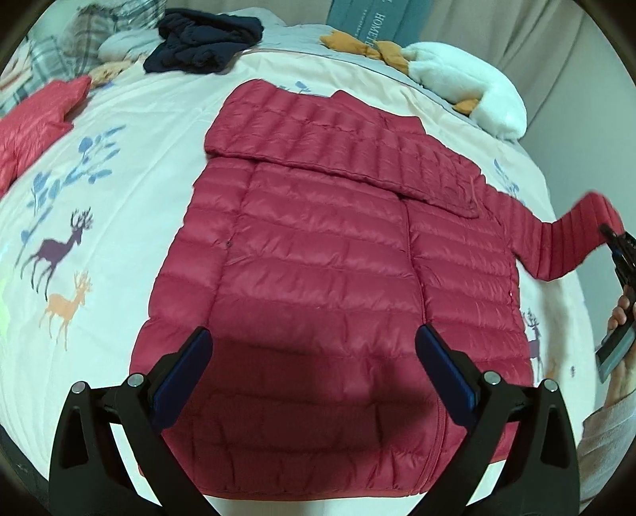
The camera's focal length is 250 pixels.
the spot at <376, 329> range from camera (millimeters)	163
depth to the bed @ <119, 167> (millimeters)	226
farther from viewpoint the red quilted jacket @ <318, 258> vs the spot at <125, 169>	spot at <125, 169>
